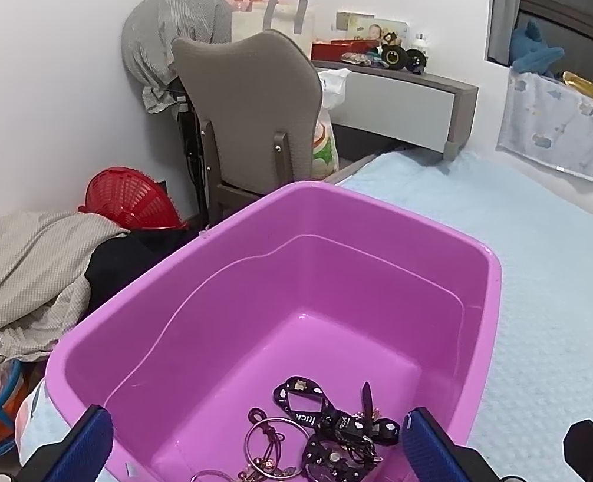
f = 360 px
(1) From the camera, how far is the pink plastic tub near <491, 291>?
Solution: approximately 28.1 cm
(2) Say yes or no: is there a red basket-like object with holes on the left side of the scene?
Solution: Yes, there is.
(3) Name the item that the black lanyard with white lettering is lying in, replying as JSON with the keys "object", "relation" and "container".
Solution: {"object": "black lanyard", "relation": "in", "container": "purple plastic tub"}
(4) I'd like the distance from the camera to the jewelry near <294, 456>.
Solution: approximately 32.0 cm
(5) Would you say the grey chair near <253, 114> lies more than 200 cm from where the camera is? Answer yes or no.
Solution: no
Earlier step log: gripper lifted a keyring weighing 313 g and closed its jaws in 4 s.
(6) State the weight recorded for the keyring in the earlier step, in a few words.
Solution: 313 g
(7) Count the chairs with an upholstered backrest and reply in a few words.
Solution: One chair
